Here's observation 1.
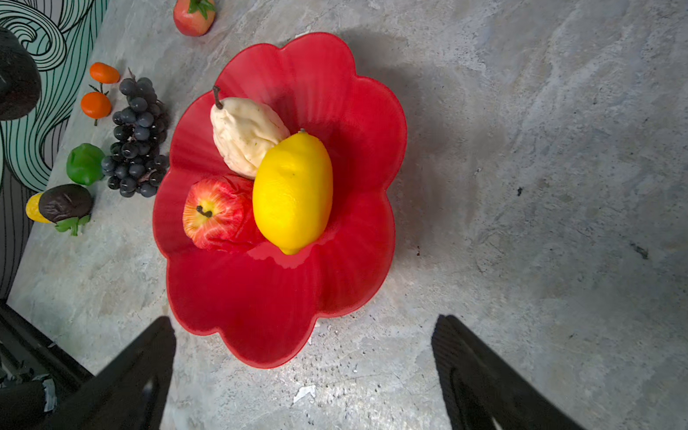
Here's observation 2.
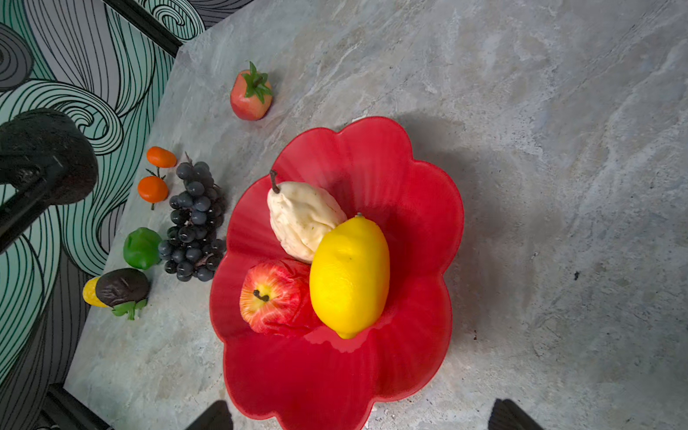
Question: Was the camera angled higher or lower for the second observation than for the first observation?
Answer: higher

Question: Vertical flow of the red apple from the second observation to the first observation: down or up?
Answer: up

